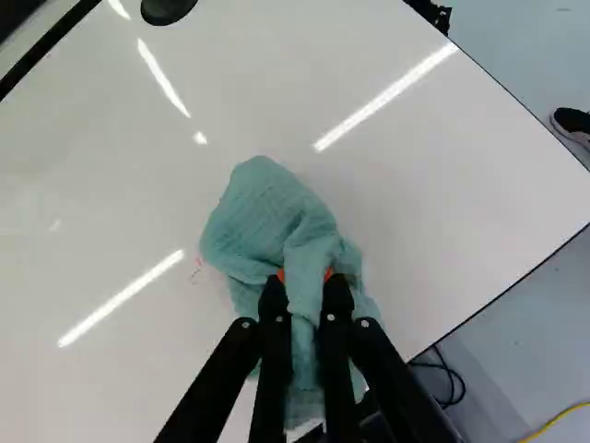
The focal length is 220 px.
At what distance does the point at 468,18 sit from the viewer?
0.991 metres

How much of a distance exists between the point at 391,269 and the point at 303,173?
0.126 meters

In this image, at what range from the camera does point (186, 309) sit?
227mm

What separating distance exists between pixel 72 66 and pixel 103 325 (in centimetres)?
35.1

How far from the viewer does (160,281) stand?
0.235 meters

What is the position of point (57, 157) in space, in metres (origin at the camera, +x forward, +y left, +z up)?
(0.276, 0.321, 0.092)

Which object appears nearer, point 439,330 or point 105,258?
point 439,330

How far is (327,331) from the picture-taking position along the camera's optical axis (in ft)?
0.379

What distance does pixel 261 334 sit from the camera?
0.114 meters

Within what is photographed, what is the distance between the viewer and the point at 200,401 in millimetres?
86

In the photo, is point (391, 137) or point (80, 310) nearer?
point (391, 137)

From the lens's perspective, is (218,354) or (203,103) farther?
(203,103)

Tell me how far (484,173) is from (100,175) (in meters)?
0.418

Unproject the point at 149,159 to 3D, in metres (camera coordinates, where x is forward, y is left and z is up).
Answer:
(0.254, 0.180, 0.081)

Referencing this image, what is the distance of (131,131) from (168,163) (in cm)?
7.0

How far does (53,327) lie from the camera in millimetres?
249

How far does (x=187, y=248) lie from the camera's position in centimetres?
23.5

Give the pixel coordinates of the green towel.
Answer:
[262,217]
